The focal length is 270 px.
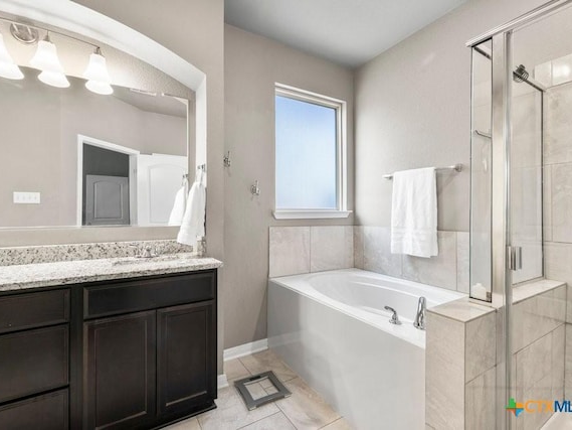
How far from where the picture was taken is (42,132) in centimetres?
154

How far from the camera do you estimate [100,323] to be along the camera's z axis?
49.8 inches

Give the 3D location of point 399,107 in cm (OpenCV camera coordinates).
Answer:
(103, -98, 247)

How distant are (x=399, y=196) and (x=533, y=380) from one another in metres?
1.40

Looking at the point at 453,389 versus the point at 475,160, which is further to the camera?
the point at 475,160

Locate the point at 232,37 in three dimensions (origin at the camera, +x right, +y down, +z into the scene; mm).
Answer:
(-453, -1489, 2236)

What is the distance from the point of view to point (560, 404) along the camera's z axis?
1.49 meters

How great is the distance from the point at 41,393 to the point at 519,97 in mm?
2664

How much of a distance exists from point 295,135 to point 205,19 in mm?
1221

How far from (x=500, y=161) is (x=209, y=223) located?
1666 millimetres

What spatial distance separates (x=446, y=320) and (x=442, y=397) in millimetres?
305

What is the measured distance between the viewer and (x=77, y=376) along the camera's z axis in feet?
3.98

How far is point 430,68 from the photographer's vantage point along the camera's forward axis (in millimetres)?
2235

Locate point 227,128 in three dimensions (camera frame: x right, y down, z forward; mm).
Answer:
(-495, -727, 2233)

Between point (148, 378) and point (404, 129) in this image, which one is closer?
point (148, 378)

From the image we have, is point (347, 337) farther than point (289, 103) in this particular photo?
No

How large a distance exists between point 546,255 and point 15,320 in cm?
271

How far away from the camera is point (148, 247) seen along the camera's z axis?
1.78m

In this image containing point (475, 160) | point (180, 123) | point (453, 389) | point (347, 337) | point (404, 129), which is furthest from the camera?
point (404, 129)

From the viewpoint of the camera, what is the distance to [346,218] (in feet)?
9.50

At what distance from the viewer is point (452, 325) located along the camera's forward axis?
3.59ft

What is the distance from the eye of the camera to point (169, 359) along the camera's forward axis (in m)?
1.46

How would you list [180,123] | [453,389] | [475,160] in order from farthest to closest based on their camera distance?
[180,123], [475,160], [453,389]
